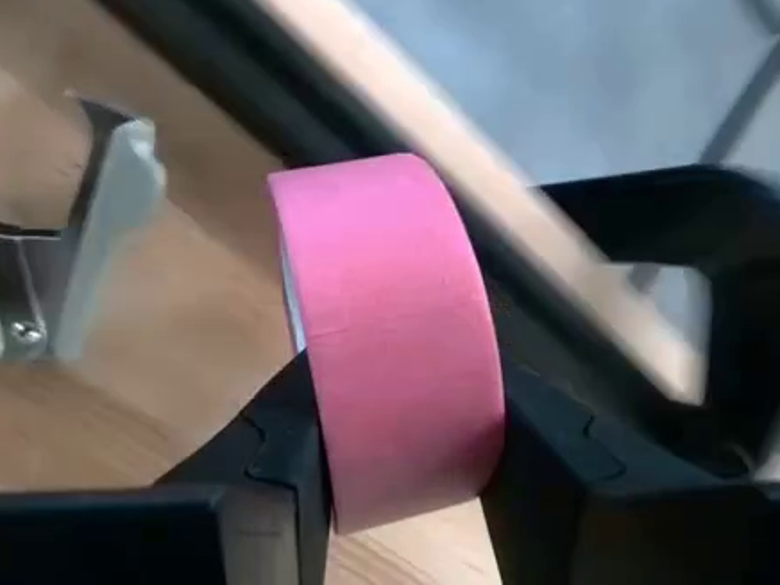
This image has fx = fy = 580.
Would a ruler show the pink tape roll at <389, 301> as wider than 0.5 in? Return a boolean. True
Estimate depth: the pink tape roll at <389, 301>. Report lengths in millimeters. ~78 mm
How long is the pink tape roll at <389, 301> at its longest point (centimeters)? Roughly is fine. ~6 cm
